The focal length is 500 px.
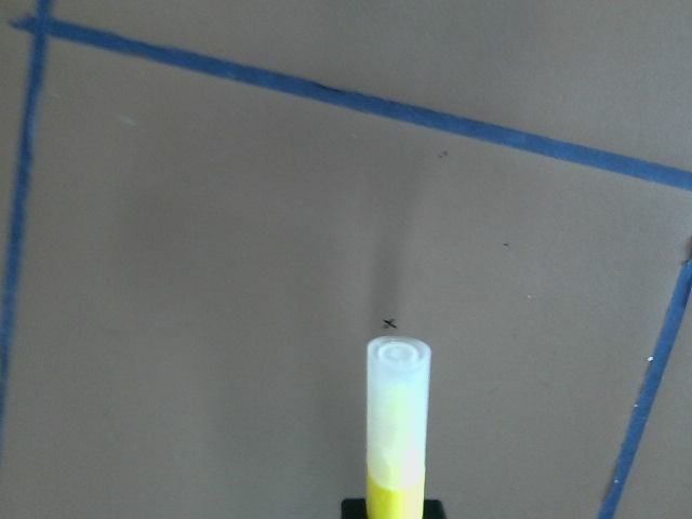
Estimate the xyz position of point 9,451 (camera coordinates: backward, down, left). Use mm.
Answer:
(-339, 132, 231)

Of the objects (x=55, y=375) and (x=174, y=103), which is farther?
(x=55, y=375)

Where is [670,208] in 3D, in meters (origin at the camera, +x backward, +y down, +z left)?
(-0.301, -0.030, -0.195)

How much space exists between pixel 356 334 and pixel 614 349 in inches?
6.39

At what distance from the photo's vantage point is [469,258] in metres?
0.310

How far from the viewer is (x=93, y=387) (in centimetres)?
33.1

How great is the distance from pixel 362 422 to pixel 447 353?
7.2 cm

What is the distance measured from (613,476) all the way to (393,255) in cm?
20.4

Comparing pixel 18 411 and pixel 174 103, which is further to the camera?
pixel 18 411

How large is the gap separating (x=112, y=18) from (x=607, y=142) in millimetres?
305

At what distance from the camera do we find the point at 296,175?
307mm

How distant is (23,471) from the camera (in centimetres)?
34.1

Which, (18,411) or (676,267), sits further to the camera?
(18,411)

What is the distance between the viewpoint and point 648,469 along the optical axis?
0.322m

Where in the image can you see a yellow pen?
(399, 434)

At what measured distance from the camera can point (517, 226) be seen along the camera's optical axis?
306 millimetres

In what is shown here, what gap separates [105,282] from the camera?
0.321 m

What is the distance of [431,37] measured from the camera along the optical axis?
0.960 feet
